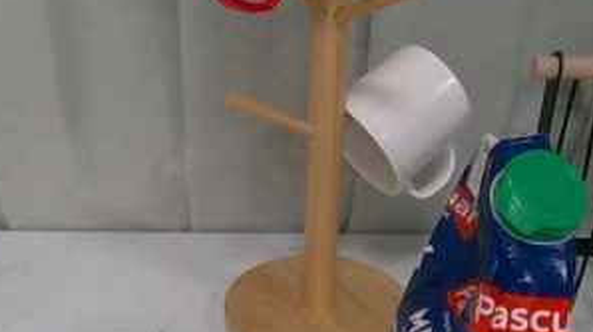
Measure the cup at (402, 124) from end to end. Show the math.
Actual span ≈ 8.9 cm
Opposite edges: (385, 191), (423, 49)
Span in pixels = √((423 − 385)² + (191 − 49)²) = 147 px
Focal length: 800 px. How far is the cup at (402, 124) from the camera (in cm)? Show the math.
Depth = focal length × actual span ÷ span in pixels = 800 × 8.9 ÷ 147 = 48.4 cm
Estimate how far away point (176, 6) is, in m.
0.51
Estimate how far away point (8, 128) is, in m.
0.56
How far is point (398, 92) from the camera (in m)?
0.47
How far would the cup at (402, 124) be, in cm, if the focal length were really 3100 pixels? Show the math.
Depth = focal length × actual span ÷ span in pixels = 3100 × 8.9 ÷ 147 = 187.7 cm
